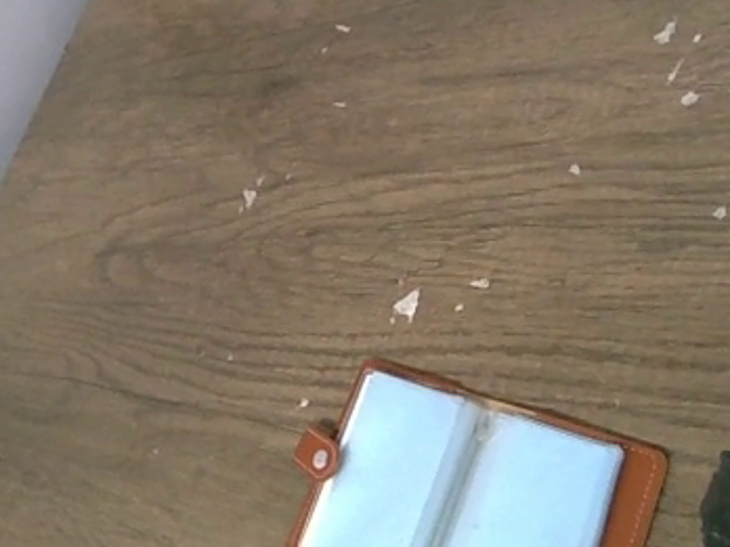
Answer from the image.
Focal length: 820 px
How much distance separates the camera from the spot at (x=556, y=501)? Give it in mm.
approx. 347 millimetres
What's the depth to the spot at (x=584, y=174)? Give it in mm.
approx. 417 millimetres
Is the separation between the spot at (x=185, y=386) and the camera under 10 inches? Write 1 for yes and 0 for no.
0
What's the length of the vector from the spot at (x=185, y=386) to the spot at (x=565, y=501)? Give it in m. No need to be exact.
approx. 0.25 metres
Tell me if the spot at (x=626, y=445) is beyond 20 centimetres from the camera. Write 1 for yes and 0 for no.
1
